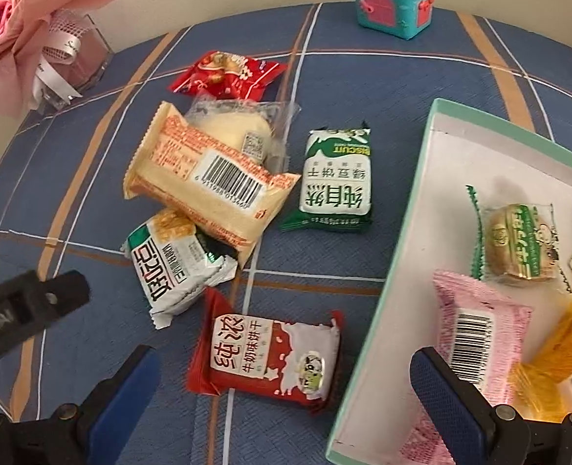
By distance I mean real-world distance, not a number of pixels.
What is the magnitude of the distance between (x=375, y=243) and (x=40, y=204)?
14.69 inches

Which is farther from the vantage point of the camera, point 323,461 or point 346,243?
point 346,243

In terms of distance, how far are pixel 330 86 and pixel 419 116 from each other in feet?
0.262

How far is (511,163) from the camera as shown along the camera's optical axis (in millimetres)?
176

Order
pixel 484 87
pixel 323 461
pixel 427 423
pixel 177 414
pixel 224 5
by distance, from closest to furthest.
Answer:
pixel 427 423, pixel 323 461, pixel 177 414, pixel 484 87, pixel 224 5

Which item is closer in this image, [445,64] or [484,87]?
[484,87]

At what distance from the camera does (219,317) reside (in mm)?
152

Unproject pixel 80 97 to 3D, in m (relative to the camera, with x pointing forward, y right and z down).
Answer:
(0.377, -0.336, -0.233)

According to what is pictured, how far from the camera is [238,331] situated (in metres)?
0.148

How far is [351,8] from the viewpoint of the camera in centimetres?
30.9

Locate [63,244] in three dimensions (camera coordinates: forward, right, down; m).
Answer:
(0.238, -0.220, 0.006)

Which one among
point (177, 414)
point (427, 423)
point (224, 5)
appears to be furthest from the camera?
point (224, 5)

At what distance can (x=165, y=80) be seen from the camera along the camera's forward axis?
307 mm

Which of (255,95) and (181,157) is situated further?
(255,95)

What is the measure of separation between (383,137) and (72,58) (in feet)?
1.310

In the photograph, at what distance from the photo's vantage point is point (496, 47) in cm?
23.4

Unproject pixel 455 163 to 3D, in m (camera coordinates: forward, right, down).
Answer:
(0.185, 0.120, -0.051)

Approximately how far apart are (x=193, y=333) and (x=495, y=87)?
12.78 inches

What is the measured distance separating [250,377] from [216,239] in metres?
0.085

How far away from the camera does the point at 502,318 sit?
0.111 metres

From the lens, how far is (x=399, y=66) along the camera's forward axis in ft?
0.774

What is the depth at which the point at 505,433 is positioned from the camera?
0.049 m

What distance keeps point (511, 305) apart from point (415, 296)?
0.056 metres
